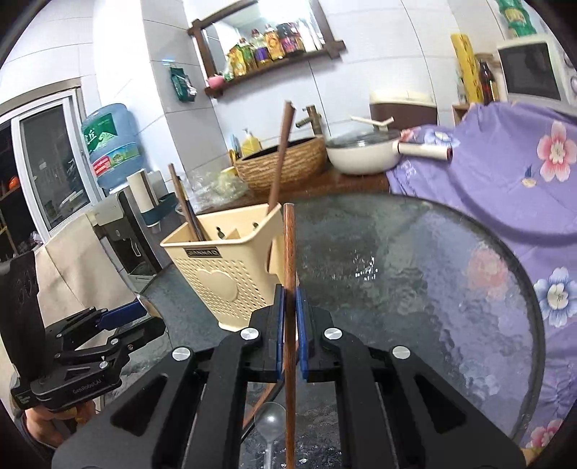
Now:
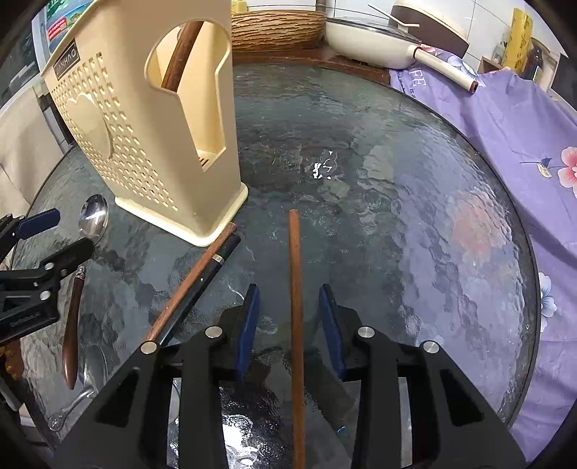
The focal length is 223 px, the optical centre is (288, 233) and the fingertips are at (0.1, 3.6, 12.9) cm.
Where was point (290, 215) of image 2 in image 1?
[339, 318]
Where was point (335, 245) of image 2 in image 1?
[383, 330]
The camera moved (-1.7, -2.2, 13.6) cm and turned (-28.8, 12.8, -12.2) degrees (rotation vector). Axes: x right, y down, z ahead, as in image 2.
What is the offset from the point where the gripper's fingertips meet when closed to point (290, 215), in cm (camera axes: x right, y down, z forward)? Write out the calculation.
Same point in image 1: (339, 318)
Lens distortion: too large to triangulate
Depth ~ 16.4 cm
Right of the camera = (x - centre x) * depth / focal length = (290 - 288) * 16.4 / 223 = 0.1 cm
Down from the camera = (y - centre y) * depth / focal length = (215 - 233) * 16.4 / 223 = -1.3 cm
From the fingertips = (right, down, depth) - fingertips = (0.1, -1.3, 16.4) - (0.1, 3.6, 12.9) = (0.0, -4.9, 3.5) cm
Between the fingers? no
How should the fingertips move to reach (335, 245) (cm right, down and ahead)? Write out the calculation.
Same point in image 1: (383, 330)
Lens distortion: too large to triangulate
Depth ~ 15.1 cm
Right of the camera = (x - centre x) * depth / focal length = (335 - 288) * 15.1 / 223 = 3.2 cm
Down from the camera = (y - centre y) * depth / focal length = (245 - 233) * 15.1 / 223 = 0.8 cm
From the fingertips = (right, down, depth) - fingertips = (3.2, 0.8, 15.1) - (0.1, 3.6, 12.9) = (3.1, -2.8, 2.2) cm
Between the fingers? no
